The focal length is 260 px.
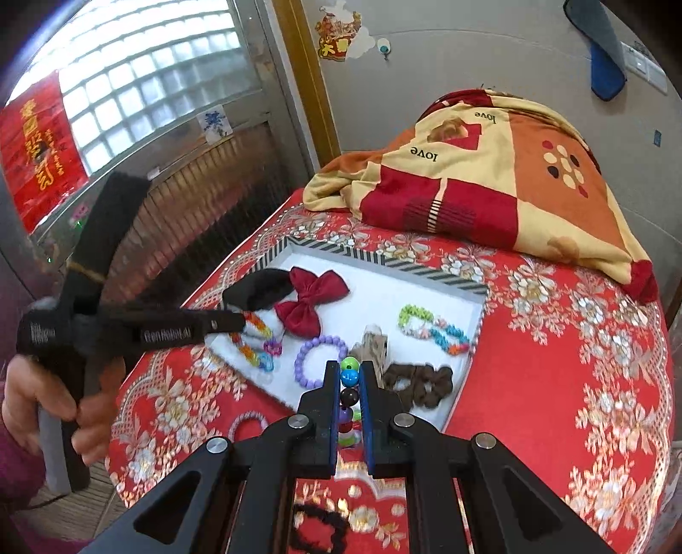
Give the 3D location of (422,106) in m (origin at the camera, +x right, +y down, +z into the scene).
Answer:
(0.225, -0.556, 0.570)

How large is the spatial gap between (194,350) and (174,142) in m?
0.425

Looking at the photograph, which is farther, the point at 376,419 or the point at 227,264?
the point at 227,264

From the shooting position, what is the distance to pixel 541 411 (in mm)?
207

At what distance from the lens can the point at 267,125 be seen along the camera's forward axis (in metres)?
0.581

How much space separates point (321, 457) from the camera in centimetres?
6.9

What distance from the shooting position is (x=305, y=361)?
30.8cm

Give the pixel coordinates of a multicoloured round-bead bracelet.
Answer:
(350, 386)

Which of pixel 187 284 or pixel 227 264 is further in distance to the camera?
pixel 187 284

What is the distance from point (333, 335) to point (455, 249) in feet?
0.777

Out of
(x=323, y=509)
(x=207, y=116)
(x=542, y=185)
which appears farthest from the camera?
(x=207, y=116)

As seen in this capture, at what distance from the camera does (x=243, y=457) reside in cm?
6.5

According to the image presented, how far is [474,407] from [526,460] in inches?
3.45

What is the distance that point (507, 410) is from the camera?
221 millimetres

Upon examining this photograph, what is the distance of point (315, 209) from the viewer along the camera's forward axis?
1.756 ft

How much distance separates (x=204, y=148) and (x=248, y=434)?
572 millimetres

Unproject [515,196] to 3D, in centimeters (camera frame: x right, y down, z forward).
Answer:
(28.9, -17.7, 34.8)

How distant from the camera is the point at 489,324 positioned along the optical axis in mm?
292
